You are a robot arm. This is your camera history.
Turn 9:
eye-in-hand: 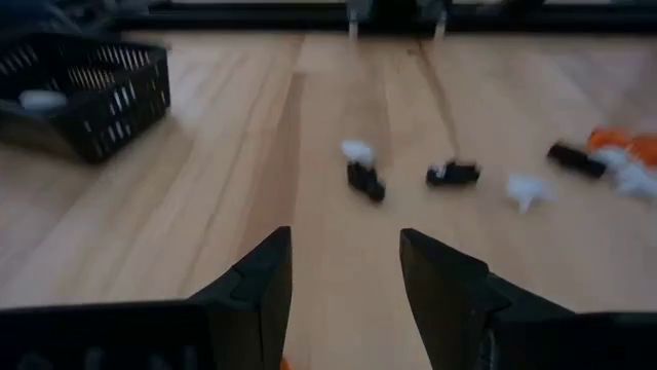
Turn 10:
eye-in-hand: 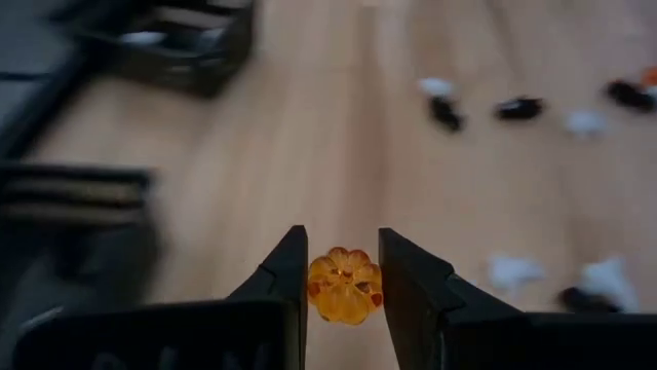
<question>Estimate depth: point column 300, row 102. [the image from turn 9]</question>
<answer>30.3 cm</answer>
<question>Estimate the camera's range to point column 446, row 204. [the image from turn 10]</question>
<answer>21.8 cm</answer>
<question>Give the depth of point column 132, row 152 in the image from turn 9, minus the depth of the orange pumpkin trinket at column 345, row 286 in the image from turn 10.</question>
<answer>15.6 cm</answer>
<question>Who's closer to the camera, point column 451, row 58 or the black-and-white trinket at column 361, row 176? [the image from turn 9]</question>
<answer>The black-and-white trinket at column 361, row 176</answer>
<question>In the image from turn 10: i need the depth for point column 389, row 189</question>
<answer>22.6 cm</answer>
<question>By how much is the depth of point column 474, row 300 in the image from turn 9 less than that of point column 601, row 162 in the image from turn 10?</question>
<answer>16.5 cm</answer>
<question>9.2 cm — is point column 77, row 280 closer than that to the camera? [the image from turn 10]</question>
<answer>No</answer>
